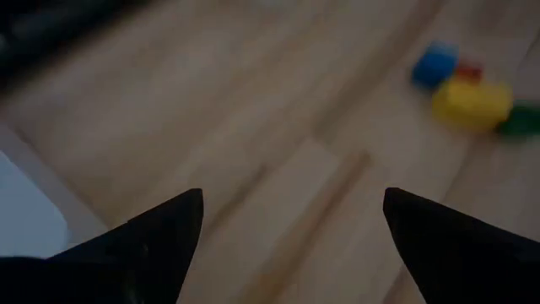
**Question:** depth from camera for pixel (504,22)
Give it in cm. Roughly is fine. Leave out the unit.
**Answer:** 35

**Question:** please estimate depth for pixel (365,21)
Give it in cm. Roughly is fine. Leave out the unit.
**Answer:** 33

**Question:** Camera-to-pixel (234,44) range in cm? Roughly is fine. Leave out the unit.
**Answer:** 30

